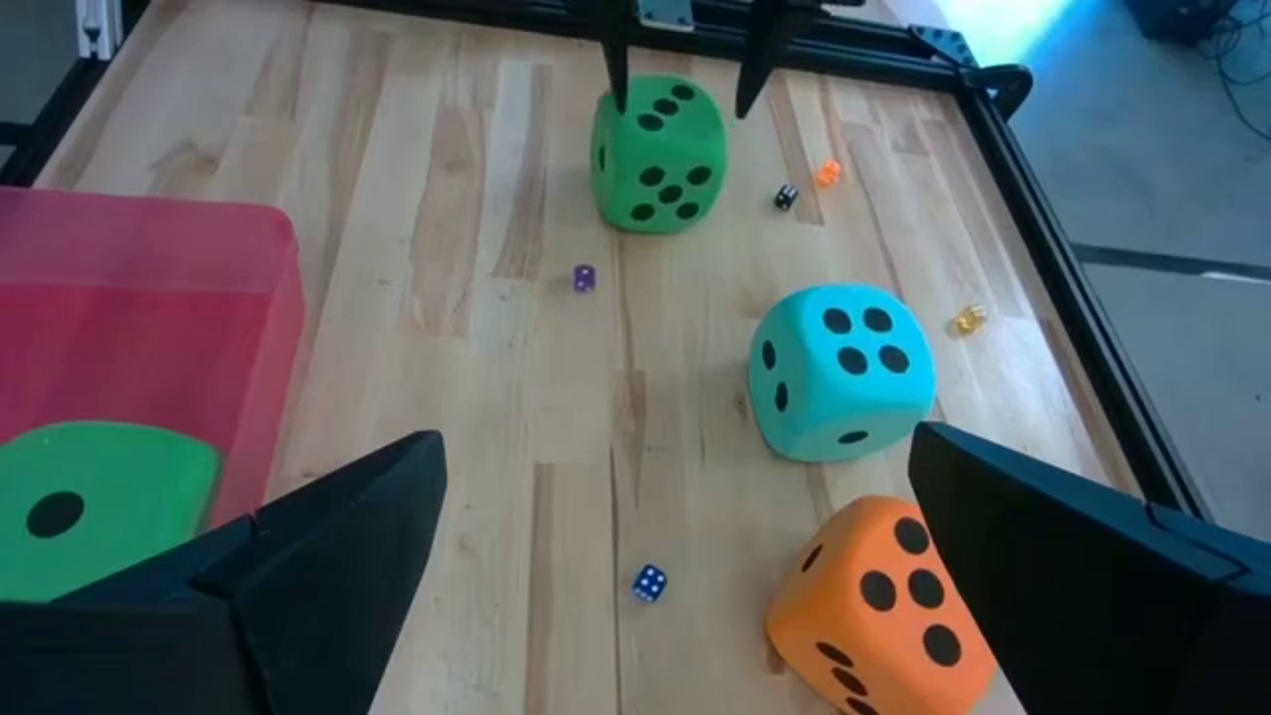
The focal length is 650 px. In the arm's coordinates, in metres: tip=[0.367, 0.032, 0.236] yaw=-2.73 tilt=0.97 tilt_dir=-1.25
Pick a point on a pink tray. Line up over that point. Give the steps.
Pink tray: at (151, 300)
Where the gripper would land: (588, 680)
Gap right in the image: about -0.261 m
Gap up in the image: about 0.188 m
Image right, in the arm's axes = (cos(yaw), sin(yaw)) = (cos(-2.73), sin(-2.73)) = (-0.916, -0.400)
Image up, in the arm's axes = (-sin(yaw), cos(yaw)) = (0.400, -0.916)
Move = gap right * image right + gap up * image up = -0.261 * (-0.916, -0.400) + 0.188 * (0.400, -0.916) = (0.314, -0.068) m
Goal = tip + move = (0.367, 0.032) + (0.314, -0.068) = (0.681, -0.036) m
Distance to move = sqrt(0.314^2 + (-0.068)^2) = 0.321 m
Lined up before moving (within 0.02 m)? 0.321 >= 0.02, so no
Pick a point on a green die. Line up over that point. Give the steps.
Green die: at (660, 145)
Where the gripper would land: (588, 680)
Gap right in the image: about 0.027 m
Gap up in the image: about 0.290 m
Image right, in the arm's axes = (cos(yaw), sin(yaw)) = (cos(-2.73), sin(-2.73)) = (-0.916, -0.400)
Image up, in the arm's axes = (-sin(yaw), cos(yaw)) = (0.400, -0.916)
Move = gap right * image right + gap up * image up = 0.027 * (-0.916, -0.400) + 0.290 * (0.400, -0.916) = (0.091, -0.276) m
Goal = tip + move = (0.367, 0.032) + (0.091, -0.276) = (0.458, -0.244) m
Distance to move = sqrt(0.091^2 + (-0.276)^2) = 0.291 m
Lined up before moving (within 0.02 m)? 0.291 >= 0.02, so no
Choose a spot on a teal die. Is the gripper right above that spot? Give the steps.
Teal die: at (841, 354)
Where the gripper would land: (588, 680)
Gap right in the image: about 0.123 m
Gap up in the image: about 0.148 m
Image right, in the arm's axes = (cos(yaw), sin(yaw)) = (cos(-2.73), sin(-2.73)) = (-0.916, -0.400)
Image up, in the arm's axes = (-sin(yaw), cos(yaw)) = (0.400, -0.916)
Move = gap right * image right + gap up * image up = 0.123 * (-0.916, -0.400) + 0.148 * (0.400, -0.916) = (-0.053, -0.185) m
Goal = tip + move = (0.367, 0.032) + (-0.053, -0.185) = (0.314, -0.153) m
Distance to move = sqrt((-0.053)^2 + (-0.185)^2) = 0.192 m
Lined up (within 0.02 m)? 0.192 >= 0.02, so no
